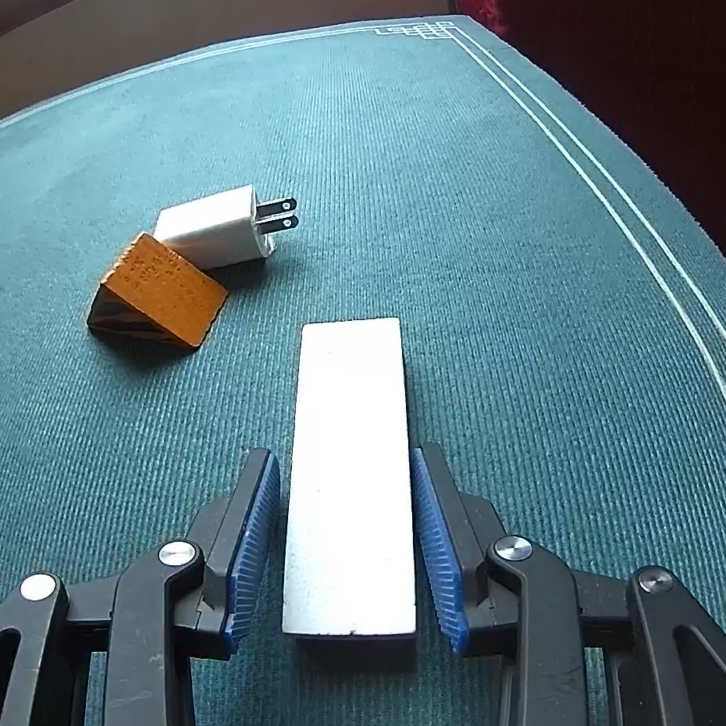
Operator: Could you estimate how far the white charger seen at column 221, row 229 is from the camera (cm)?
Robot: 17.6
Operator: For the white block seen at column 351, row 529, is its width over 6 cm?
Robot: No.
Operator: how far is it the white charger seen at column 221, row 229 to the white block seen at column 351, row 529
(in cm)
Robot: 12.2
